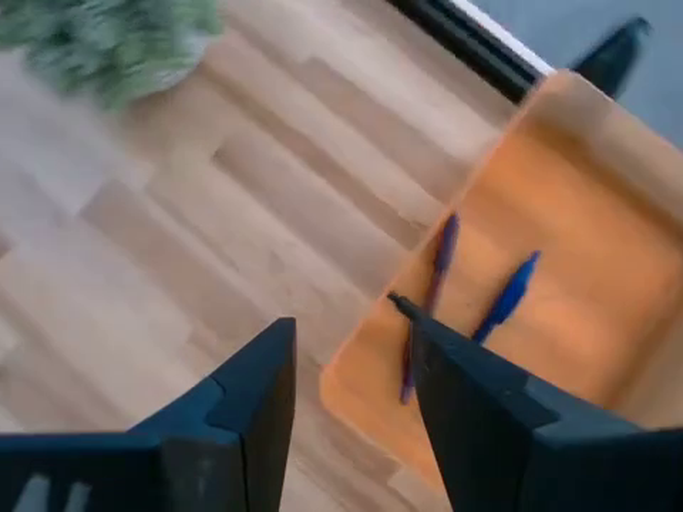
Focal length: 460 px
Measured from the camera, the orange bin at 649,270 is 35 cm away.
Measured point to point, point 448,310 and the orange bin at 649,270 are 16 cm apart.
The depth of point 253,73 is 34 cm.
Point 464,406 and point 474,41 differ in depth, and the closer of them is point 464,406.
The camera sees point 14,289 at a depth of 31 cm.
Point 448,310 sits 34 cm from the camera.
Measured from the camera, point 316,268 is 33 cm away.
